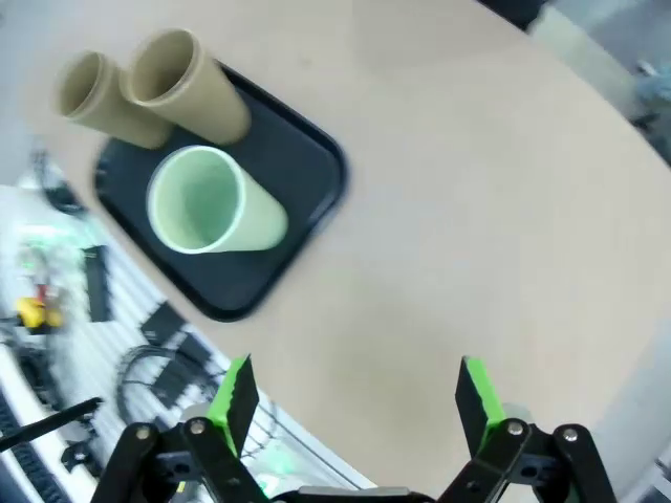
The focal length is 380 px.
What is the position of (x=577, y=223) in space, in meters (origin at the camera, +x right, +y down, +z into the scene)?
(0.296, -0.050, 0.397)

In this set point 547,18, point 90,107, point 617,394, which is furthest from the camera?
point 547,18

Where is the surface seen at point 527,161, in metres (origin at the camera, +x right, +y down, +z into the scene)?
(0.233, -0.125, 0.407)

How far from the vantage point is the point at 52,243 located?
2.115 ft

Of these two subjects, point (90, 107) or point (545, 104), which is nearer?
point (90, 107)

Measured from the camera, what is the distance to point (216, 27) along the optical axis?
18.04 inches

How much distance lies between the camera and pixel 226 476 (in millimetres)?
76

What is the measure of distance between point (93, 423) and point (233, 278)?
1.858ft

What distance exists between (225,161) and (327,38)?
27.0 cm

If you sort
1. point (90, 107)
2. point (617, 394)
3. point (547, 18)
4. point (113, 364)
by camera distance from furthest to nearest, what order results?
point (547, 18)
point (113, 364)
point (617, 394)
point (90, 107)

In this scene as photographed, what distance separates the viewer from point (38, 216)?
1.990 ft

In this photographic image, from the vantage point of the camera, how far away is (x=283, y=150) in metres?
0.44

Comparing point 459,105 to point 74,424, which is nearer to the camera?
point 459,105

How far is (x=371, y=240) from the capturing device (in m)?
0.43

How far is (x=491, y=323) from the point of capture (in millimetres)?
409

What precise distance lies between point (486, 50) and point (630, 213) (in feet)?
0.94

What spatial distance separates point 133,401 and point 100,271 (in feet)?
0.87

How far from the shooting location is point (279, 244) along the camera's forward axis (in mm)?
442

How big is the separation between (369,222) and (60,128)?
1.834 ft

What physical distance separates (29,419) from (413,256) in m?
0.91

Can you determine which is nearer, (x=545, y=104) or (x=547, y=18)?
(x=545, y=104)

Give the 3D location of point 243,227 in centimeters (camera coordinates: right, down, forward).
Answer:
(-7.7, -3.0, 30.3)

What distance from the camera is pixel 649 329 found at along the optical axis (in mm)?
377
